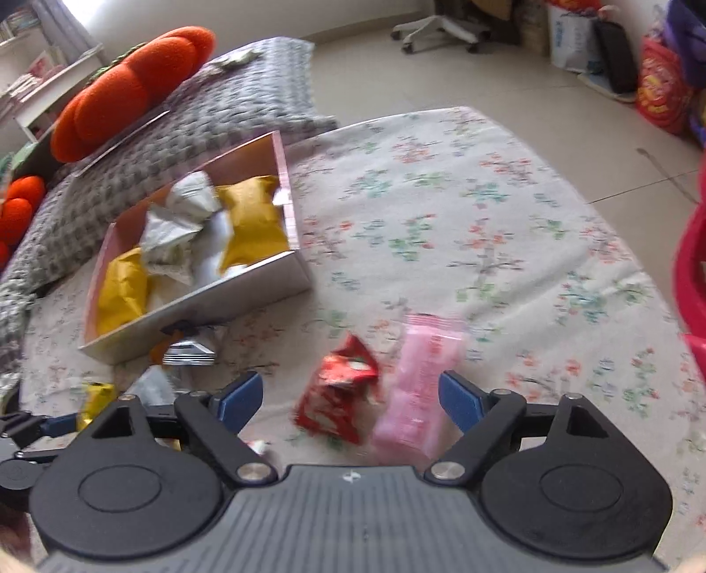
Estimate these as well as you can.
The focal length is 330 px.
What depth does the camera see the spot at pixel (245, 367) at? 9.4 in or so.
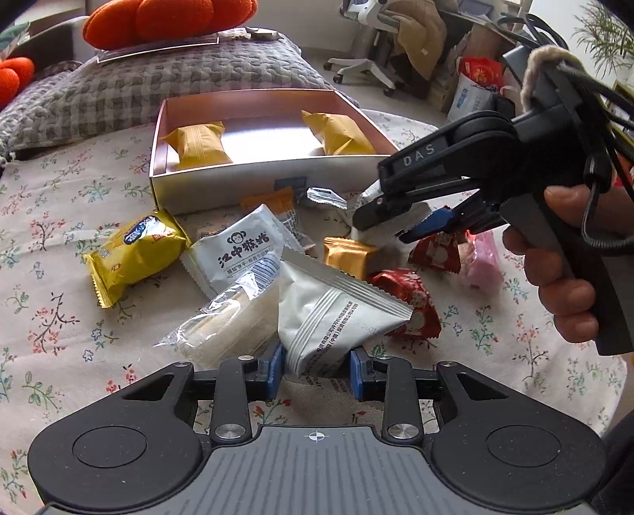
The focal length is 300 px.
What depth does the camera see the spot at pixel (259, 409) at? 6.6 in or so.
